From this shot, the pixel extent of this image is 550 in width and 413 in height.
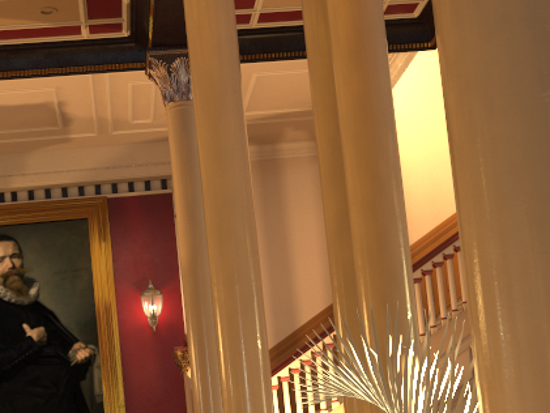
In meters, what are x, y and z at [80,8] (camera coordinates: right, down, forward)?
(-1.81, -1.80, 10.75)

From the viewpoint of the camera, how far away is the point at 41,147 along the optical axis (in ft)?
50.3

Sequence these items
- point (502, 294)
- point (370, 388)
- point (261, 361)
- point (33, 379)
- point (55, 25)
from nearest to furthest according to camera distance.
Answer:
point (502, 294) < point (370, 388) < point (261, 361) < point (55, 25) < point (33, 379)

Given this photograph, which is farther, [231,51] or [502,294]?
[231,51]

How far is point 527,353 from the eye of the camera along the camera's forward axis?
197 cm

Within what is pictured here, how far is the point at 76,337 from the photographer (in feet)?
50.4

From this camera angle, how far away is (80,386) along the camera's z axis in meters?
15.2

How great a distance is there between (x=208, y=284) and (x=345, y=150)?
3.95m

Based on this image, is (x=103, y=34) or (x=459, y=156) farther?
(x=103, y=34)

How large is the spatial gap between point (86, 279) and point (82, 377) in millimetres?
1347

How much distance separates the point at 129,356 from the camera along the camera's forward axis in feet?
50.5

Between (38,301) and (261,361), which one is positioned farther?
(38,301)

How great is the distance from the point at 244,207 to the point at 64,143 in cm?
802

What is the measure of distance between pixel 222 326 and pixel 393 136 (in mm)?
1679

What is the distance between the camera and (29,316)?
1534cm

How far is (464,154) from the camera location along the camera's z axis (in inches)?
83.5

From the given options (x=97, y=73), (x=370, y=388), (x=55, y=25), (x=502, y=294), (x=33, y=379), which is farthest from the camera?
(x=33, y=379)

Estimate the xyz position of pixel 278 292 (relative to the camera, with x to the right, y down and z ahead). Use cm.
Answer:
(9, 122, 1609)

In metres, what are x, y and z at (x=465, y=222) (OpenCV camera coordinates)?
(0.36, 0.03, 2.12)

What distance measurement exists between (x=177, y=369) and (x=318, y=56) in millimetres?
8225

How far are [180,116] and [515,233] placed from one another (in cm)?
924

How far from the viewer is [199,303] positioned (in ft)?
35.2

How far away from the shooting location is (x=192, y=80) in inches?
315
